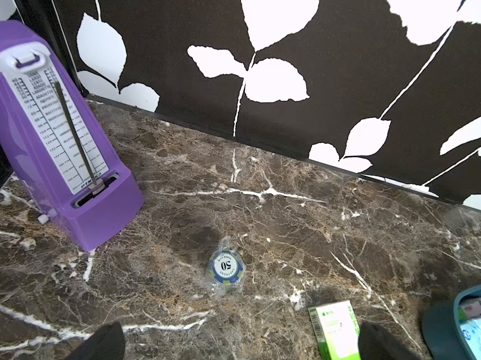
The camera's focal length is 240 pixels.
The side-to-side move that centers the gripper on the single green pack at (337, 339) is 0.110 meters to the right.
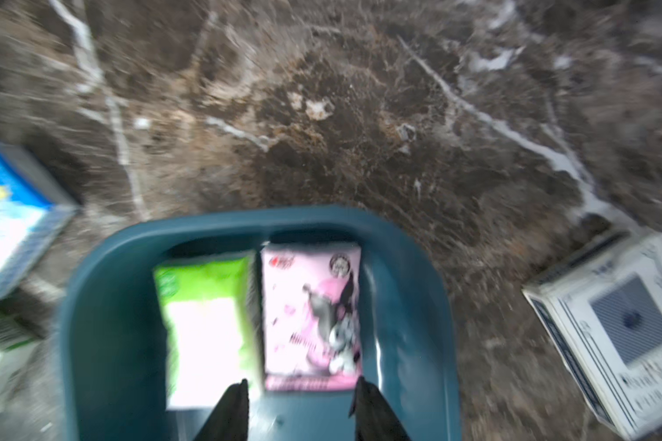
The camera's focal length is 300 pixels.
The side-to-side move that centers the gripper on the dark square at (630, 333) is 0.178 meters to the right.
